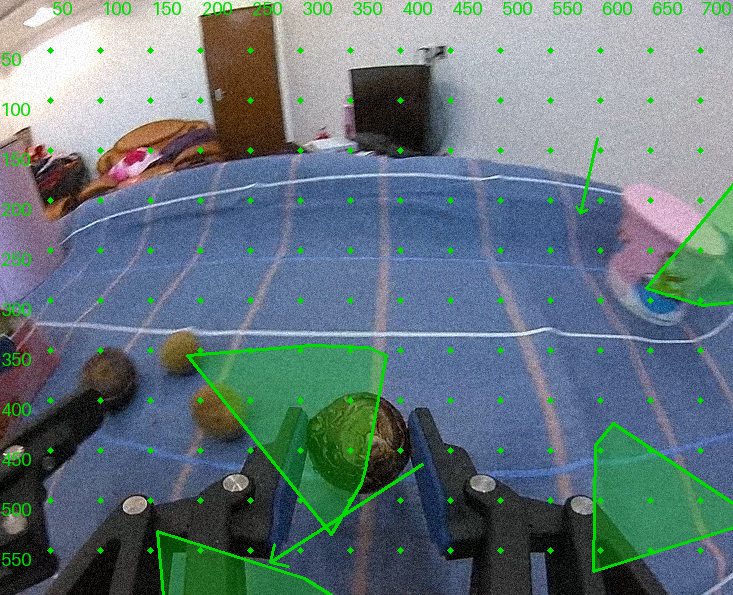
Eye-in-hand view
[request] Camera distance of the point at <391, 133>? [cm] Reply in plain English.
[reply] Looks like 163.2 cm.
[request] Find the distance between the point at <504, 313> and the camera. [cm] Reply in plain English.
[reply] Roughly 21.7 cm.
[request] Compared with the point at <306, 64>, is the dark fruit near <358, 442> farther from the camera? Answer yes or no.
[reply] No
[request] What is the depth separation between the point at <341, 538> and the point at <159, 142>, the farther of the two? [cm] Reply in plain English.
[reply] Just about 275.3 cm.
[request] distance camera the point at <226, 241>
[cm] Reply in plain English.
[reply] 30.7 cm.
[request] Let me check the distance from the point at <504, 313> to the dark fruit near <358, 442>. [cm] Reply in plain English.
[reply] Around 15.3 cm, point to point.
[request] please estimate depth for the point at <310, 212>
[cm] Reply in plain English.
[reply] I'd say 31.0 cm.
